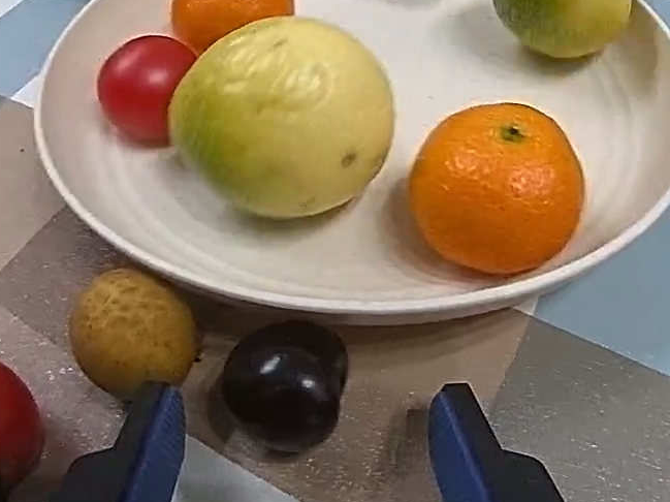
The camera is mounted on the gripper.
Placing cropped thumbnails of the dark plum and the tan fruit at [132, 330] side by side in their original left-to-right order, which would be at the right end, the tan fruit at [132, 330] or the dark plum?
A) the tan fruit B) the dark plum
B)
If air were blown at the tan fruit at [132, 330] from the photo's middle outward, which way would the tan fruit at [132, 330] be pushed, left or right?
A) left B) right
A)
